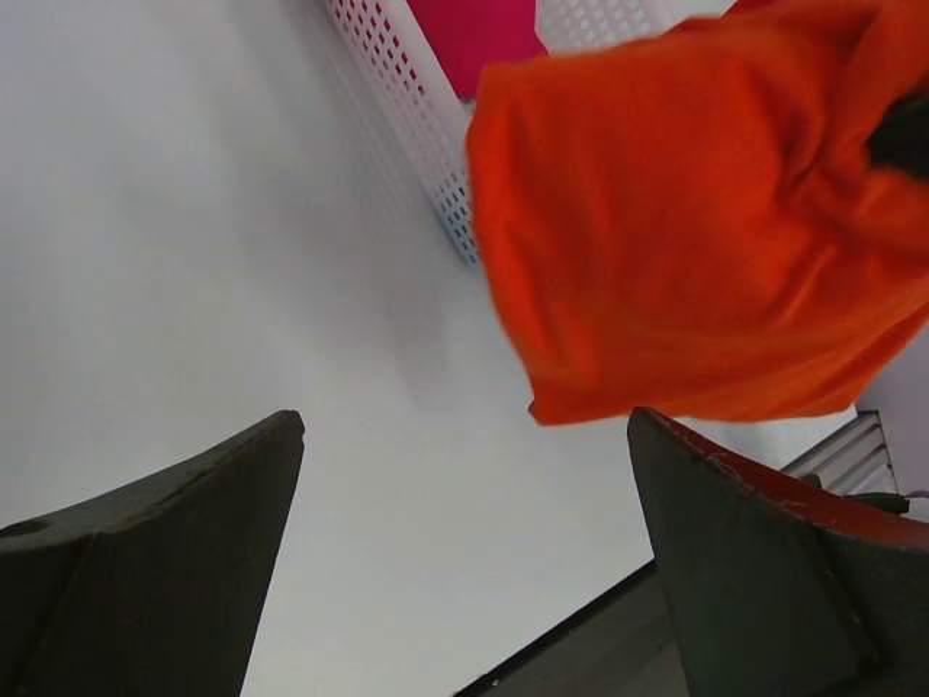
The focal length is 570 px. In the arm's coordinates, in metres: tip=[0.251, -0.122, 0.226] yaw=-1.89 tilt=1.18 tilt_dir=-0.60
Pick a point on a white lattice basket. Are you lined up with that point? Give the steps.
White lattice basket: at (414, 102)
Spot straight below the gripper: (265, 451)
Gap right in the image ~ 0.059 m
Gap up in the image ~ 0.210 m
Image right, in the arm's axes = (cos(yaw), sin(yaw)) = (cos(-1.89), sin(-1.89)) = (-0.314, -0.949)
Image up, in the arm's axes = (-sin(yaw), cos(yaw)) = (0.949, -0.314)
Move = gap right * image right + gap up * image up = 0.059 * (-0.314, -0.949) + 0.210 * (0.949, -0.314) = (0.181, -0.122) m
Goal = tip + move = (0.251, -0.122) + (0.181, -0.122) = (0.432, -0.244) m
Length of the move = sqrt(0.181**2 + (-0.122)**2) = 0.218 m
Lined up (within 0.02 m)? 0.218 >= 0.02, so no
